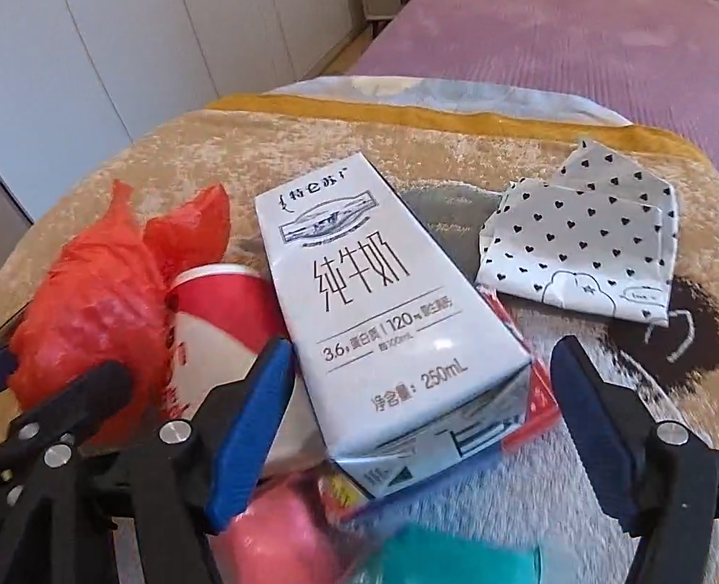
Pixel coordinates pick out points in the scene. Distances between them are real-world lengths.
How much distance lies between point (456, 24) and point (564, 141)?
694 millimetres

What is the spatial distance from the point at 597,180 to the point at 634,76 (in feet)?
1.977

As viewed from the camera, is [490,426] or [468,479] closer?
[490,426]

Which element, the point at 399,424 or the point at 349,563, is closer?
the point at 399,424

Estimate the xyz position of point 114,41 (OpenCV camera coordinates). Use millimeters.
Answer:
(-629, -572, 830)

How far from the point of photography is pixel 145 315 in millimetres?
145

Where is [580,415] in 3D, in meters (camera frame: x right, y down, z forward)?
(0.049, 0.029, 0.089)

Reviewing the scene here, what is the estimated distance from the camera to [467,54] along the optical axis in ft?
2.170

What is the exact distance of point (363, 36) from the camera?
1.854 metres

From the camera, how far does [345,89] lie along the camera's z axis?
29.6 cm

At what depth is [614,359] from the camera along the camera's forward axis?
0.149 metres

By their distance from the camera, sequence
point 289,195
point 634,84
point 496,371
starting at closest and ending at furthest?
point 496,371, point 289,195, point 634,84

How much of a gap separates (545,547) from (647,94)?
0.676 meters

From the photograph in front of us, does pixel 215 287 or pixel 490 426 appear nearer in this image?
pixel 490 426

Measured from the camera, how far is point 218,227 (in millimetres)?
177

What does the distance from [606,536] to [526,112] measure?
23.5 cm

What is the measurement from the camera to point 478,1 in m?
0.811

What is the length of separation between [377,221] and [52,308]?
119 millimetres

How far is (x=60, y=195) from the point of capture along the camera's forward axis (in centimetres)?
85.0

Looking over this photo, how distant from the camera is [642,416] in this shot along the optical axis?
0.074 metres

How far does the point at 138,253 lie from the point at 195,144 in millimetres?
172

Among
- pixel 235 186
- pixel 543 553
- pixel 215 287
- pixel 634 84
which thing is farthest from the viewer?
pixel 634 84

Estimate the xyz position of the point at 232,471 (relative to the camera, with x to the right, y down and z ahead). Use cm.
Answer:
(-2.5, 3.5, 7.9)
